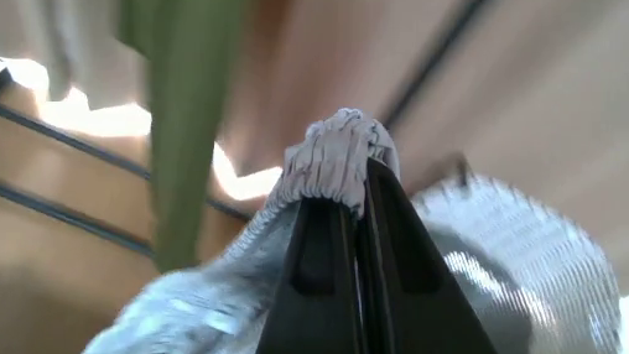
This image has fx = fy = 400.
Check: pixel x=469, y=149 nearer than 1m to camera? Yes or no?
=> Yes.
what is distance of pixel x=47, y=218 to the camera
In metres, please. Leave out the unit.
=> 0.768
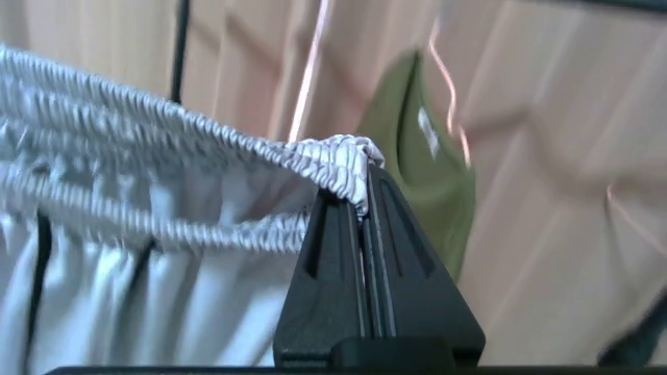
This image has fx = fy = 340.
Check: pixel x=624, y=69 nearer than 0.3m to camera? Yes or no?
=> No.
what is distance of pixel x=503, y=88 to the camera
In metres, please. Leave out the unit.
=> 0.493
